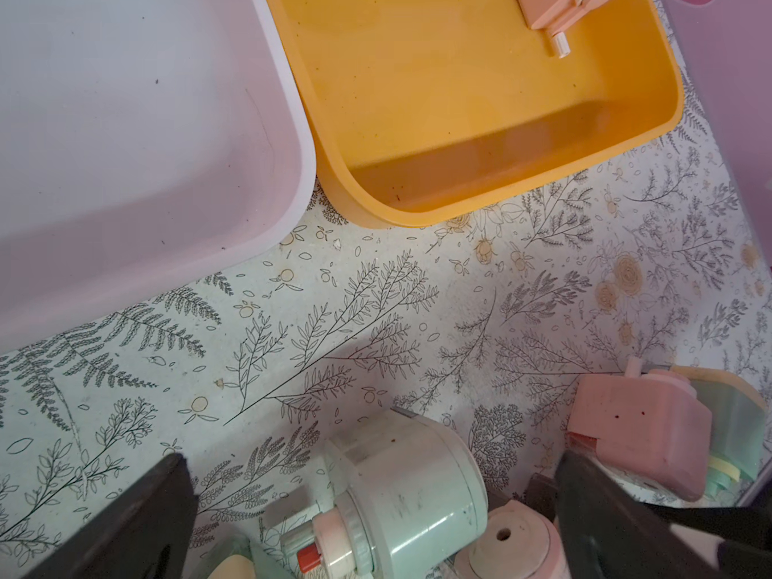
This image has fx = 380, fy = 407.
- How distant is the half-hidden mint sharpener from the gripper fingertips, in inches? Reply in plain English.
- Close to 12.7 inches.
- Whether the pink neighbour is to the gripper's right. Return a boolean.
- True
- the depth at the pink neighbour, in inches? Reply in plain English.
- 10.3 inches, roughly.
